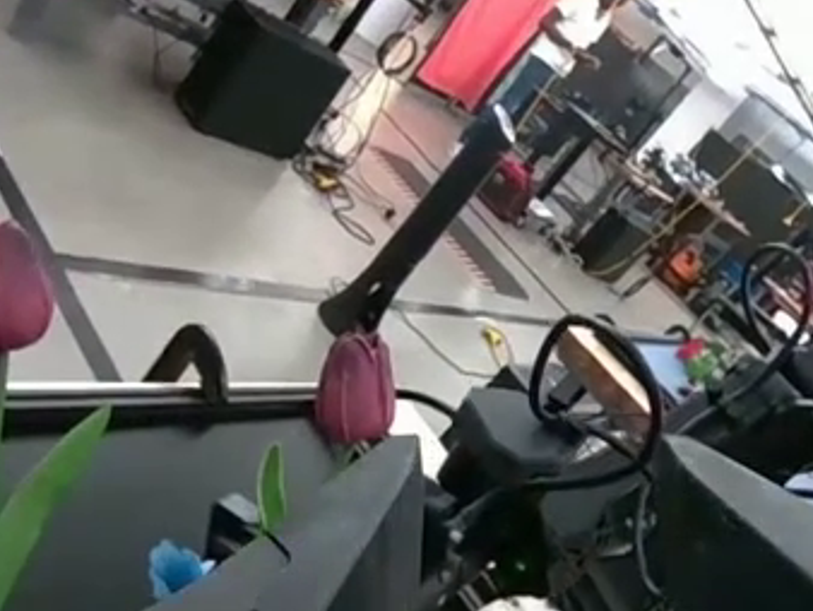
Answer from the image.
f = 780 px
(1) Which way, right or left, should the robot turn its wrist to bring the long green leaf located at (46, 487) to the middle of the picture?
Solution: left
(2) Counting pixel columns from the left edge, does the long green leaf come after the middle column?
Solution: no
